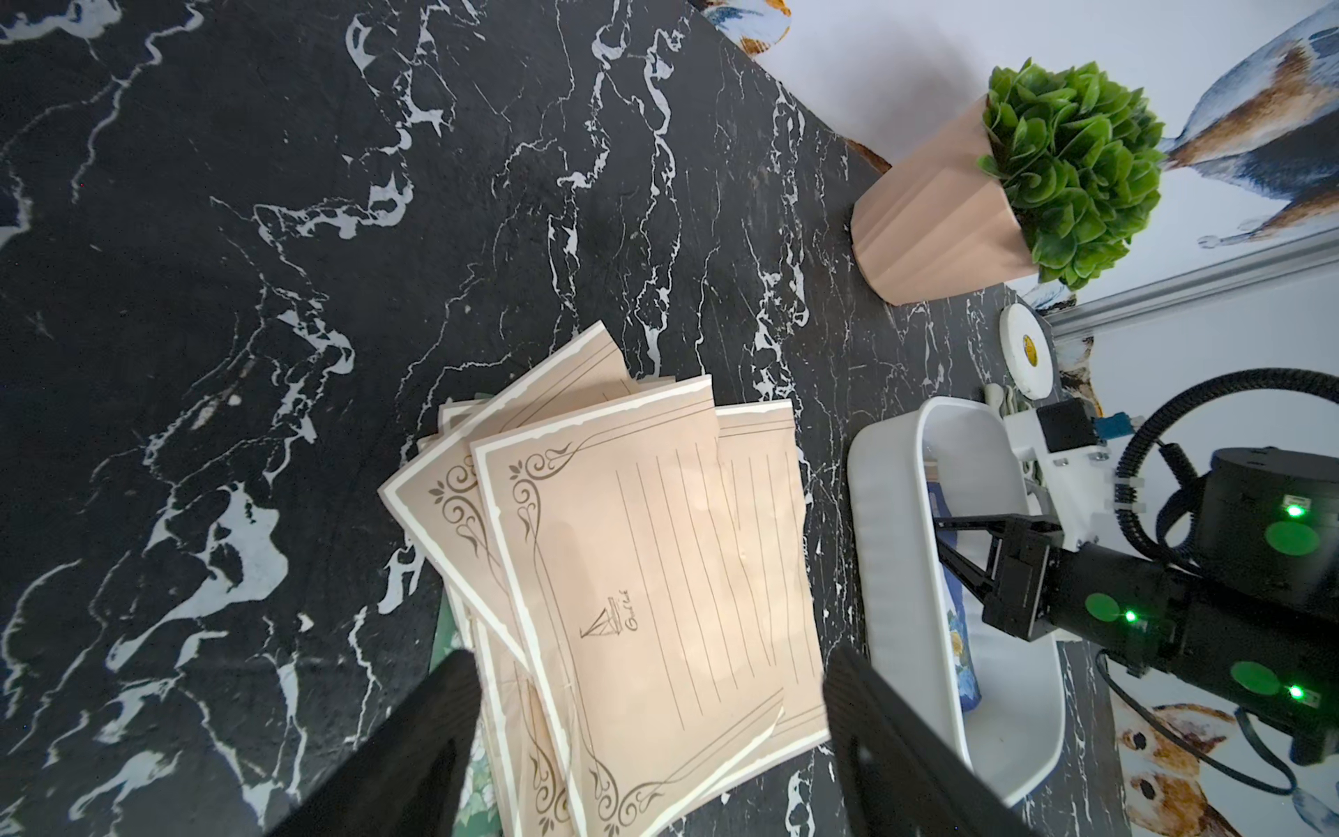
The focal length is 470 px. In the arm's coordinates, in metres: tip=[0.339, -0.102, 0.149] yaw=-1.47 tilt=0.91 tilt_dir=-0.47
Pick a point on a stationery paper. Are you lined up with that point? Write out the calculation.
Stationery paper: pixel (602, 486)
Going straight down, the gripper lands at: (489, 610)
Error right in the picture: about 0.045 m
Error up in the picture: about 0.049 m
Picture right, in the arm's axes = (cos(yaw), sin(yaw)) = (cos(-1.47), sin(-1.47)) = (0.101, -0.995)
Picture up, in the arm's axes = (-sin(yaw), cos(yaw)) = (0.995, 0.101)
Move = error right * picture right + error up * picture up = 0.045 * (0.101, -0.995) + 0.049 * (0.995, 0.101) = (0.053, -0.040) m
Target = tip + move = (0.339, -0.102) + (0.053, -0.040) = (0.392, -0.142) m
Length of the move = sqrt(0.053^2 + (-0.040)^2) = 0.066 m
Lined up (within 0.02 m)? 0.066 >= 0.02, so no
